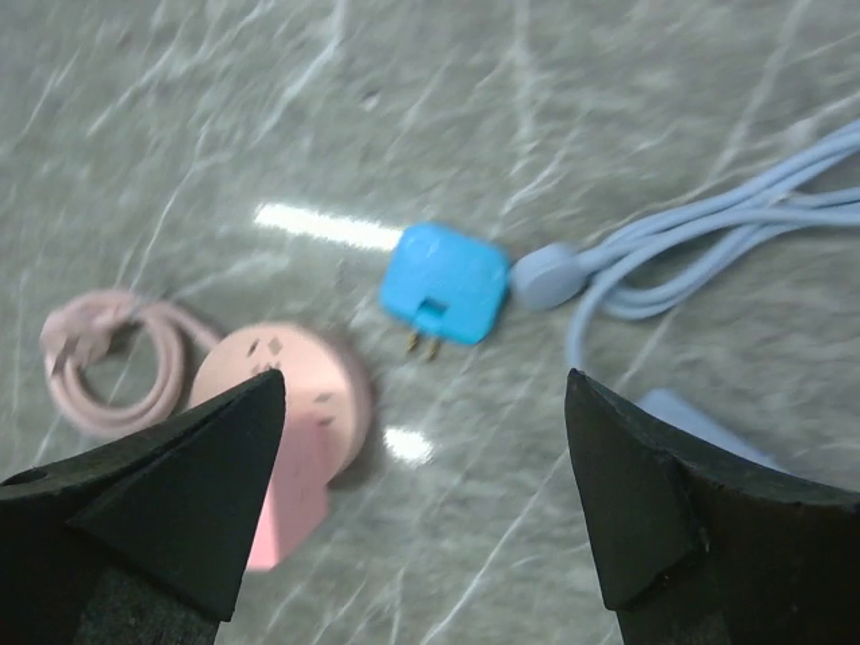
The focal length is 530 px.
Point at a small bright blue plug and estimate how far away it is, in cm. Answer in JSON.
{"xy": [446, 276], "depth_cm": 28.8}
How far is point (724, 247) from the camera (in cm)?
25.0
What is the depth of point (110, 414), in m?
0.342
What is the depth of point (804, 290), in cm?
27.1
